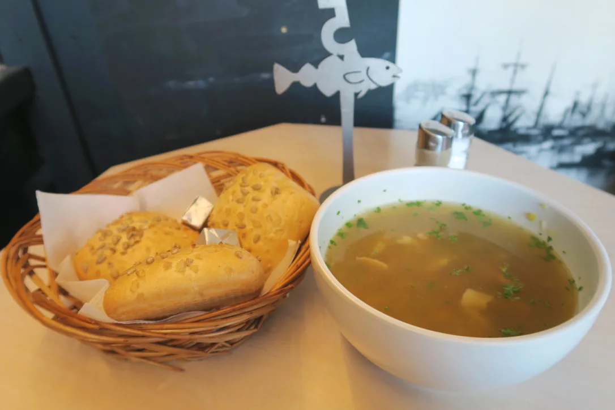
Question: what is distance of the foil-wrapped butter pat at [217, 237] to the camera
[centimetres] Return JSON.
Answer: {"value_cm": 41.8}

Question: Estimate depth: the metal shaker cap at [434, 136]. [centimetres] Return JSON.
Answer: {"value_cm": 49.3}

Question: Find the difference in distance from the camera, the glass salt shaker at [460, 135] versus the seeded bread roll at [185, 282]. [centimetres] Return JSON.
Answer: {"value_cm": 16.7}

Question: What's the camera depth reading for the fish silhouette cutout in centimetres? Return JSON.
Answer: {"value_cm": 49.1}

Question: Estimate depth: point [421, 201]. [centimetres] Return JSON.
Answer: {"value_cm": 44.1}

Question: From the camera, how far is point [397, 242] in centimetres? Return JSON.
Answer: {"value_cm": 40.5}

